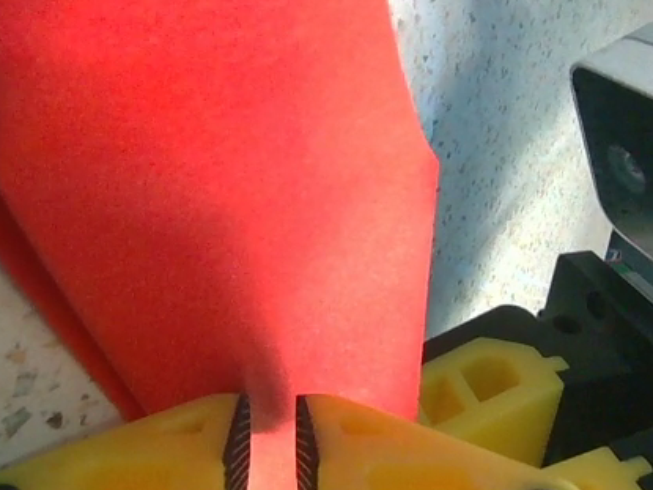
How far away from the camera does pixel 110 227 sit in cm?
6.6

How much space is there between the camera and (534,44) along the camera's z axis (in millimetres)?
196

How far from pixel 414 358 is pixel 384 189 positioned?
0.127 ft

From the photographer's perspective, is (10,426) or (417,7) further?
(417,7)

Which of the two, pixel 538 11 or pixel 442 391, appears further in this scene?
pixel 538 11

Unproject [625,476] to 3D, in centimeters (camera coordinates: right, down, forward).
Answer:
(5.0, 3.9, 11.2)

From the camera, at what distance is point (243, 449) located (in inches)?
3.50

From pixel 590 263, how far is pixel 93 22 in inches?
5.30

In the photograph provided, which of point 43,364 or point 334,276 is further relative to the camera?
point 334,276

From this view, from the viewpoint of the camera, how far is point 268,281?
0.287 ft

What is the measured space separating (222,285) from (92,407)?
0.022m

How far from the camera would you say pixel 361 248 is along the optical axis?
101 millimetres

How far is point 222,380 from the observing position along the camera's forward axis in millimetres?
89

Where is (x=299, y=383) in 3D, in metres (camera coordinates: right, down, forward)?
(-0.005, 0.022, 0.101)

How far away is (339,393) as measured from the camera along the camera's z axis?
10.9 centimetres

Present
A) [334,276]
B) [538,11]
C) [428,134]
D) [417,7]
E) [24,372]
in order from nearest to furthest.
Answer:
1. [24,372]
2. [334,276]
3. [417,7]
4. [428,134]
5. [538,11]

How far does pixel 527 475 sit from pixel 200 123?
0.054 meters

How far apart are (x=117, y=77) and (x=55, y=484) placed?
44mm

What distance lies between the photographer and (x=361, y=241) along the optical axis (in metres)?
0.100

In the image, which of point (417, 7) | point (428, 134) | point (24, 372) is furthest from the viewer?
point (428, 134)

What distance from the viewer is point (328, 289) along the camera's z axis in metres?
0.098

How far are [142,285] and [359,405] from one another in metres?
0.034

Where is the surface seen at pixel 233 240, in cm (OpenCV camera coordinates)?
(-1.2, -0.1, 8.0)
